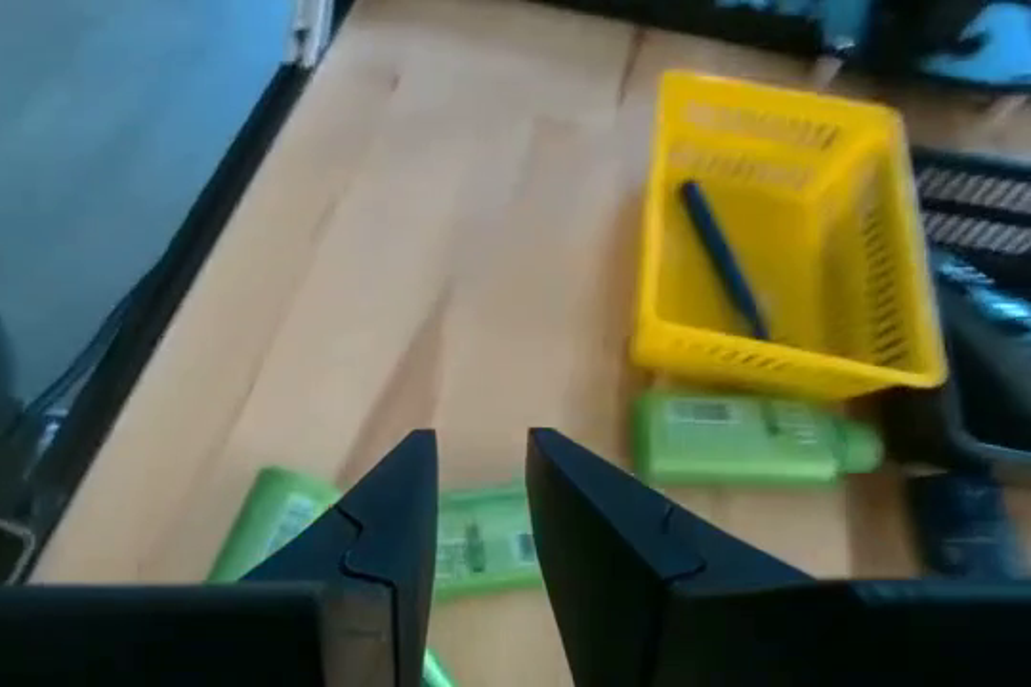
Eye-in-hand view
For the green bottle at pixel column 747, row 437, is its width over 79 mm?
nope
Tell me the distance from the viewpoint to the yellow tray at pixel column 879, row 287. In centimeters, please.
26.7 cm
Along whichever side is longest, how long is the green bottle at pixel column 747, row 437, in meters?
0.100 m
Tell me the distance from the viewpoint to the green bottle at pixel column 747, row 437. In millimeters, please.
249 mm
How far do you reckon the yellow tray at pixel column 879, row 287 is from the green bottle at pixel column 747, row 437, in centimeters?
9.4 cm
